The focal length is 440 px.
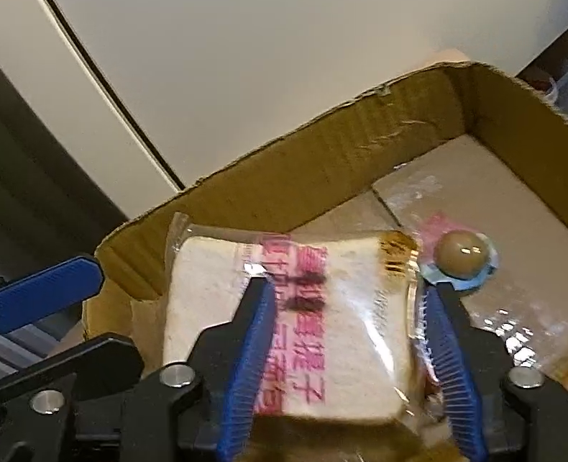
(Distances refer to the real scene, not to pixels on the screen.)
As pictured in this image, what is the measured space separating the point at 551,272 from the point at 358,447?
0.427ft

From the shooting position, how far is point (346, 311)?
171 millimetres

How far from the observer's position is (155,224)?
9.57 inches

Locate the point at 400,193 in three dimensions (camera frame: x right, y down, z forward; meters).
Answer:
(0.069, -0.022, 0.257)

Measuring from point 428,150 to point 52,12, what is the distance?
0.23 m

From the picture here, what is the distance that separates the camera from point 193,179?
0.30m

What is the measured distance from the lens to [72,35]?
7.85 inches

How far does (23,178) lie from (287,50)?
26.2 cm

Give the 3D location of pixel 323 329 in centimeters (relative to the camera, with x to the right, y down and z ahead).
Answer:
(1.5, 3.9, 17.0)

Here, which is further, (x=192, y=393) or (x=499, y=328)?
(x=499, y=328)

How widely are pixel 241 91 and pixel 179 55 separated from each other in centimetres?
5.2

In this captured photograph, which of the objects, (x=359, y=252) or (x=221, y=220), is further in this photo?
(x=221, y=220)

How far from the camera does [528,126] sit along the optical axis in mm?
206

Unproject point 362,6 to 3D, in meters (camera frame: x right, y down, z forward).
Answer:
(0.054, -0.160, 0.284)

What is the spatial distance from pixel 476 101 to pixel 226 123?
0.16 metres

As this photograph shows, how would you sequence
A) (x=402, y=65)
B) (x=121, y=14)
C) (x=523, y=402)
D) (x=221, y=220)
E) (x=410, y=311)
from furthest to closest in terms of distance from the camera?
(x=402, y=65)
(x=221, y=220)
(x=121, y=14)
(x=410, y=311)
(x=523, y=402)

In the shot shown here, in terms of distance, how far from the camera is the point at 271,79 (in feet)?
0.93

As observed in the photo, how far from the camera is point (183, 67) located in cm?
24.5

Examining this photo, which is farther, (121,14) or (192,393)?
(121,14)

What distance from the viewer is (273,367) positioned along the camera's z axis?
0.17 metres

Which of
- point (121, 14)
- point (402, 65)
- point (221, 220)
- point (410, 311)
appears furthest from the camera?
point (402, 65)

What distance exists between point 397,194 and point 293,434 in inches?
5.84

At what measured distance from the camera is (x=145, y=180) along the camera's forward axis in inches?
10.69
